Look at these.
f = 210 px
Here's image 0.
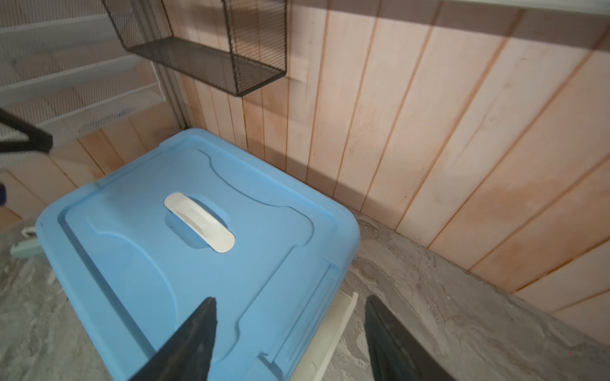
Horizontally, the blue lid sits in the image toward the left.
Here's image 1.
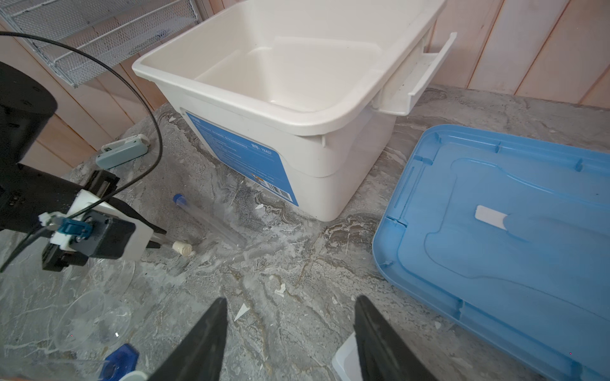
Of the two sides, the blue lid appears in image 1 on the right.
